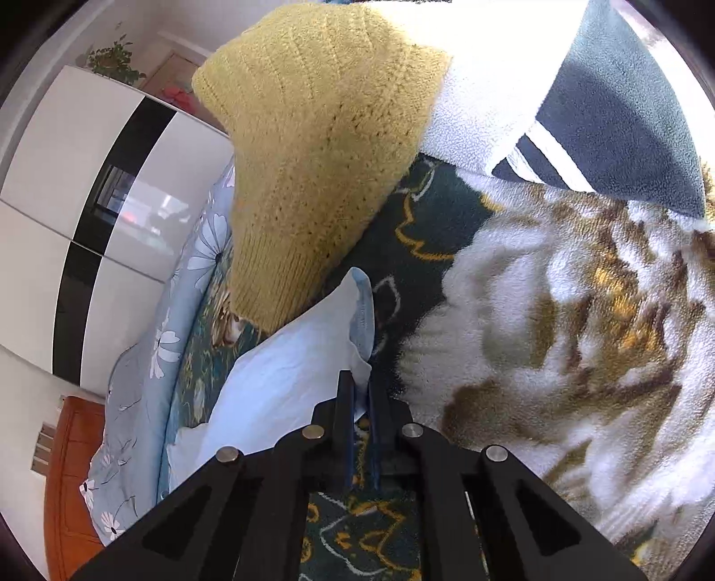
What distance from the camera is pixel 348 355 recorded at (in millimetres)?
139

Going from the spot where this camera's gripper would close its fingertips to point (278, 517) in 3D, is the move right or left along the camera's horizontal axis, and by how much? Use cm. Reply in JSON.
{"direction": "left", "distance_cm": 1.9}

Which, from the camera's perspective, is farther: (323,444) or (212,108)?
(212,108)

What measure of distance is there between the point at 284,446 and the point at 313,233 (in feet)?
0.446

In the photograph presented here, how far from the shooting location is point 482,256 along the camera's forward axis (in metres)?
0.112

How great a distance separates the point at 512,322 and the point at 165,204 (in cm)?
190.1

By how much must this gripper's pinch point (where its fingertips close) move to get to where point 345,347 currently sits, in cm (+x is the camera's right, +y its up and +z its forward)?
(-0.7, 1.6, 1.3)

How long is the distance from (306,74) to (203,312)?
46.4cm

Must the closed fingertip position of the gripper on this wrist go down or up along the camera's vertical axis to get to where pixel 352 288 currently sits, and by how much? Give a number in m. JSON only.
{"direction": "up", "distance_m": 0.047}

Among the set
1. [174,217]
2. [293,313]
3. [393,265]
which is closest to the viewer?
[393,265]

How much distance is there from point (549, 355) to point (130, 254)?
199.5 centimetres

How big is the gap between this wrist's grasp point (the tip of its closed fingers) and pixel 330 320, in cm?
4.3

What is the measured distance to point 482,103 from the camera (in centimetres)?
9.2

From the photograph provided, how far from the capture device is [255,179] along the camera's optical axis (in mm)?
236

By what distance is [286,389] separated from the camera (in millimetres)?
165

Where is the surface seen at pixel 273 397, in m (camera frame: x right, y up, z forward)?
(-0.055, -0.060, 0.170)

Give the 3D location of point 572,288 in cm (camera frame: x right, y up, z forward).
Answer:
(8.1, 0.7, 7.9)

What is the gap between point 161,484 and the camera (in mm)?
517

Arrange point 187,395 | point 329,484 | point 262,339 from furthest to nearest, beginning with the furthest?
1. point 187,395
2. point 262,339
3. point 329,484

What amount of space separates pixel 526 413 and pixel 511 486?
3.5cm

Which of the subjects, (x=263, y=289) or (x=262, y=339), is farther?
(x=262, y=339)

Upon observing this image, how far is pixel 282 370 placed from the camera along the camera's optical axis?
0.558 ft

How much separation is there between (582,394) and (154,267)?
1.980 metres

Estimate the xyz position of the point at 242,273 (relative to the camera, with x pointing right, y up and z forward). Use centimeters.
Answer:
(-8.8, 2.6, 19.8)

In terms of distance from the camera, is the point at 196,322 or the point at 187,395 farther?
the point at 196,322

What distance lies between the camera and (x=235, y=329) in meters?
0.301

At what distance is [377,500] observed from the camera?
0.350 feet
